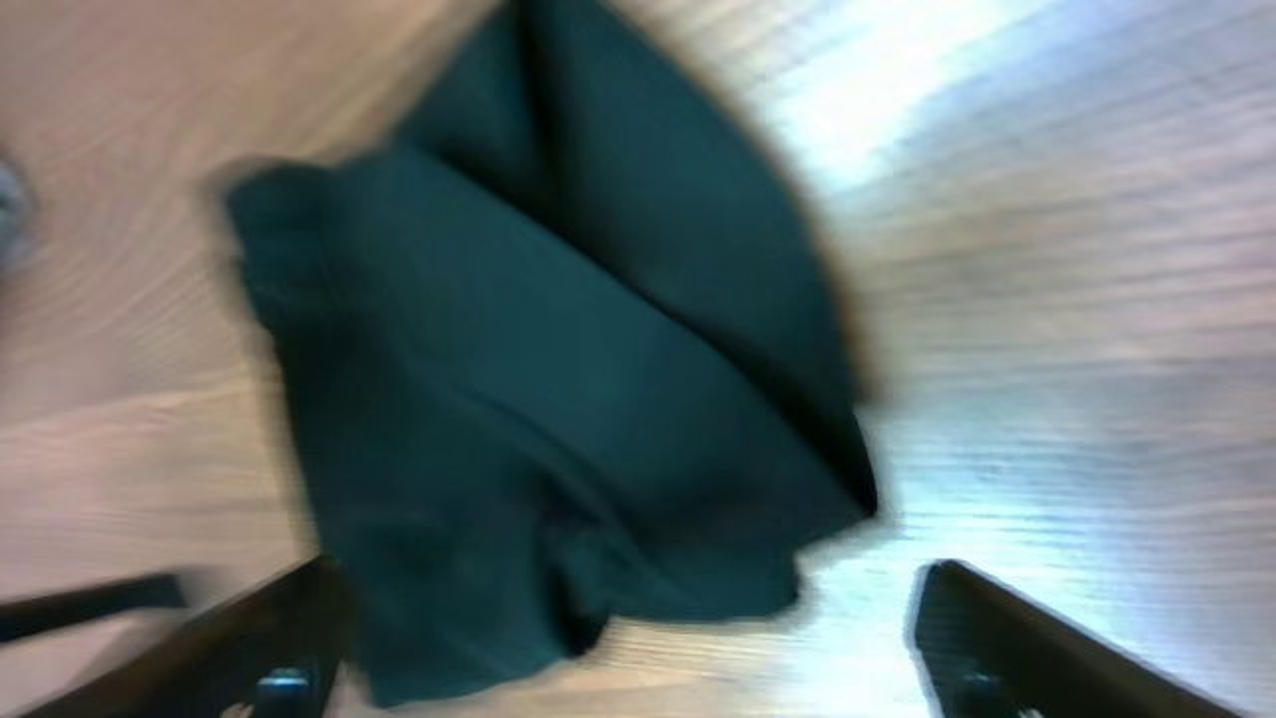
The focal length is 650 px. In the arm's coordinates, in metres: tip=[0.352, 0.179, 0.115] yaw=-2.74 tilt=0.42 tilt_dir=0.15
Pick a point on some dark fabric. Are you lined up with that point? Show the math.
Dark fabric: pixel (539, 296)
Going straight down, the gripper lands at: (786, 360)
Gap right in the picture ≈ -0.078 m
Gap up in the picture ≈ 0.015 m
Picture right, in the arm's axes = (cos(yaw), sin(yaw)) = (cos(-2.74), sin(-2.74)) = (-0.920, -0.391)
Picture up, in the arm's axes = (-sin(yaw), cos(yaw)) = (0.391, -0.920)
Move = gap right * picture right + gap up * picture up = -0.078 * (-0.920, -0.391) + 0.015 * (0.391, -0.920) = (0.078, 0.017) m
Goal = tip + move = (0.352, 0.179) + (0.078, 0.017) = (0.430, 0.196) m
Length of the move = sqrt(0.078^2 + 0.017^2) = 0.080 m
Lined up (within 0.02 m)? 0.080 >= 0.02, so no
